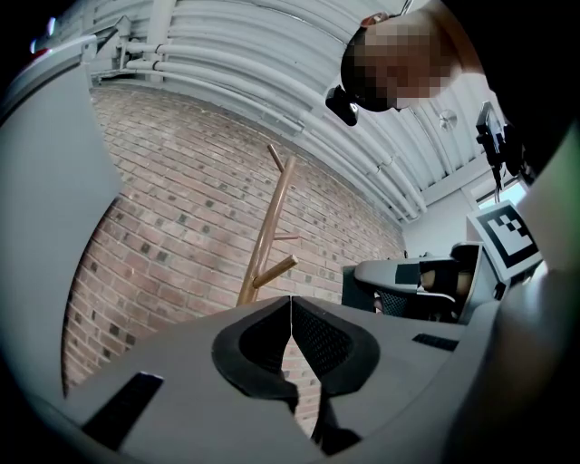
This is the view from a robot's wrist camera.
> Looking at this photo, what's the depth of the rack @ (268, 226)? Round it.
28 cm
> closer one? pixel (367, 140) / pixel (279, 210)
Pixel (279, 210)
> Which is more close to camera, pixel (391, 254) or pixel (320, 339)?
Pixel (320, 339)
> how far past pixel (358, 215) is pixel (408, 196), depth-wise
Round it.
22 cm
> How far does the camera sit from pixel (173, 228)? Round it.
45 cm
